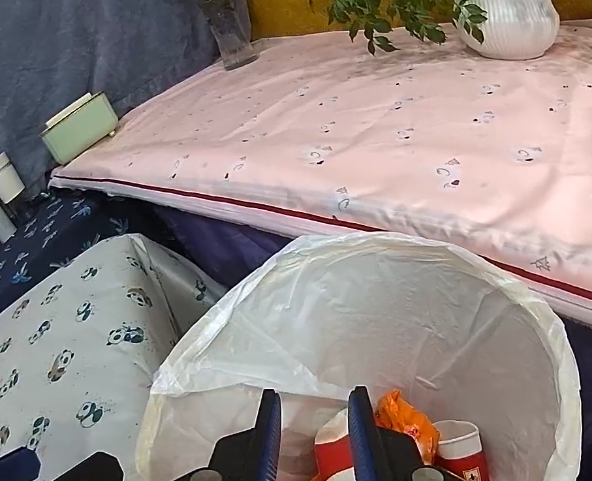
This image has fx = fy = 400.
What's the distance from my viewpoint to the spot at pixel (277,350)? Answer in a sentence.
The spot at pixel (277,350) has a depth from the camera of 0.293 meters.
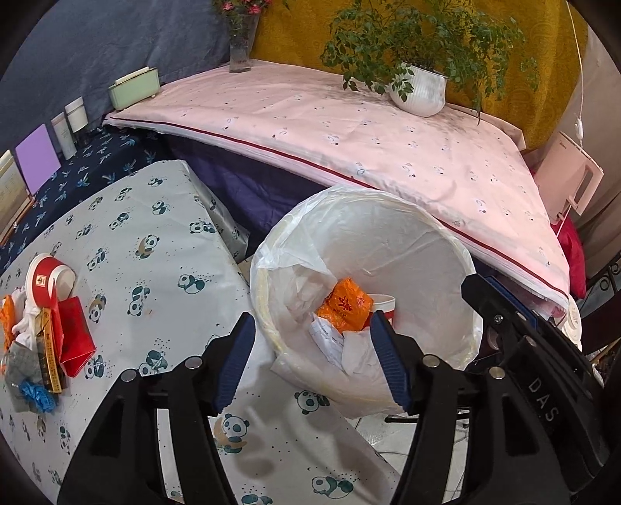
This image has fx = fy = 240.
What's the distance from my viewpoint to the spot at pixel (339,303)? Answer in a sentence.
The spot at pixel (339,303) has a depth from the camera of 0.405 meters.
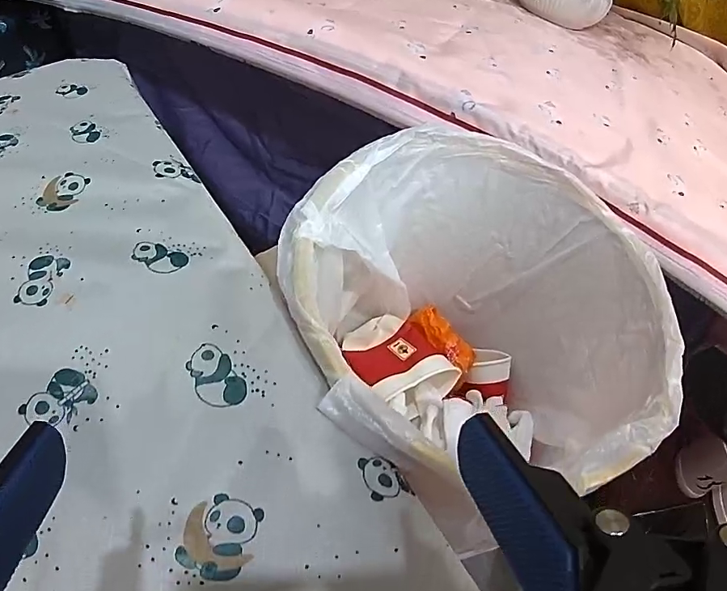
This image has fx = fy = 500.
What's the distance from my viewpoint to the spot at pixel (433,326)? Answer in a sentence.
The spot at pixel (433,326) has a depth from the camera of 0.429 meters.
